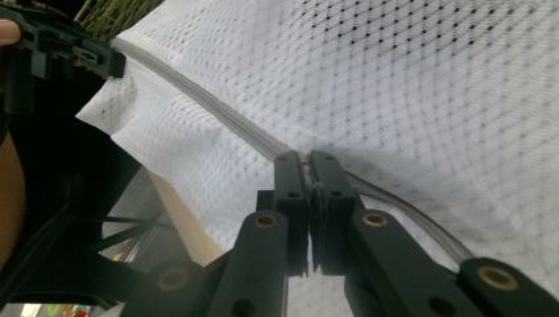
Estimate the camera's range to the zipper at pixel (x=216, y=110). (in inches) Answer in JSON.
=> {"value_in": 6.4}
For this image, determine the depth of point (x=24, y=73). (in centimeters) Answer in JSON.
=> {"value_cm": 24.8}
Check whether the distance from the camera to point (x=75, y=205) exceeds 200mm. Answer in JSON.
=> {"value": true}
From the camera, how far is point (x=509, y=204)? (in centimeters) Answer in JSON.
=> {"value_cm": 9.5}
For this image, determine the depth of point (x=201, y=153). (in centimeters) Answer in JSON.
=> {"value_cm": 17.0}
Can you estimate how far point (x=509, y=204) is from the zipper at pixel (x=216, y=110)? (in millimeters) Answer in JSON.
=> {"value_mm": 137}
